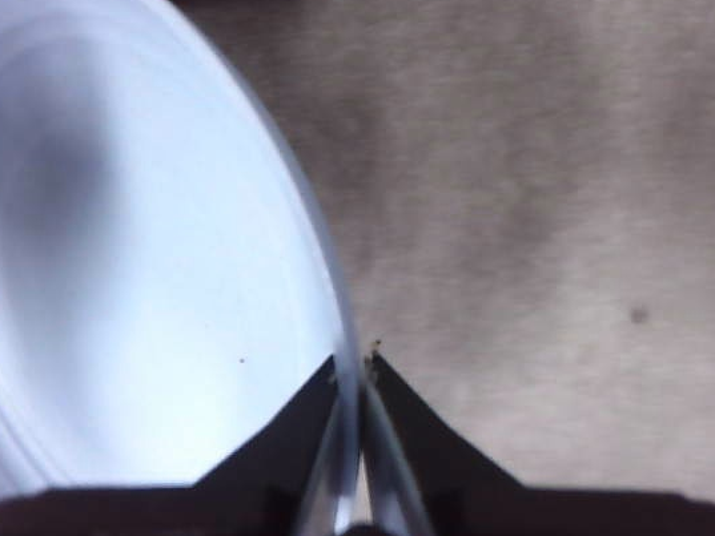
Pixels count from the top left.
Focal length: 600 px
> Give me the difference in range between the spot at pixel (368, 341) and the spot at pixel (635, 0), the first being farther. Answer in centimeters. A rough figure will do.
5 cm
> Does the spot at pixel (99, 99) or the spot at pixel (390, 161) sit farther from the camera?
the spot at pixel (390, 161)
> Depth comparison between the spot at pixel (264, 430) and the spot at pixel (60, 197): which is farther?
the spot at pixel (60, 197)
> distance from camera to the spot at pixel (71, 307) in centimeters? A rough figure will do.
20 cm
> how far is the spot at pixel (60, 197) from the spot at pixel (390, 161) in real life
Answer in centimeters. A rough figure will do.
12 cm
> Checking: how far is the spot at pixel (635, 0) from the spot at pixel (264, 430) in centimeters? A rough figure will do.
18 cm
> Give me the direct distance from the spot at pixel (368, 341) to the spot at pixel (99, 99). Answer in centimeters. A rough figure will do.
13 cm
